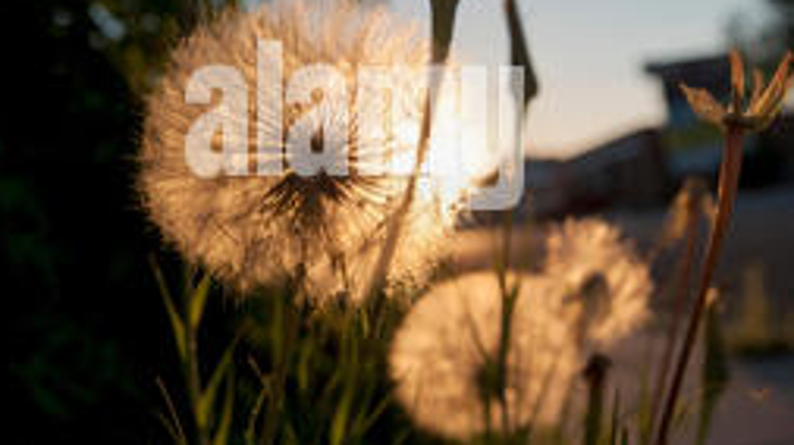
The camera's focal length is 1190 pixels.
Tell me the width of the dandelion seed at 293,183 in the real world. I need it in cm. ~8.9 cm
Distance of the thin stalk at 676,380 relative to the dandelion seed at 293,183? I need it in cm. ~11.6 cm
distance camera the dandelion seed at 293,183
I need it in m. ~0.333 m
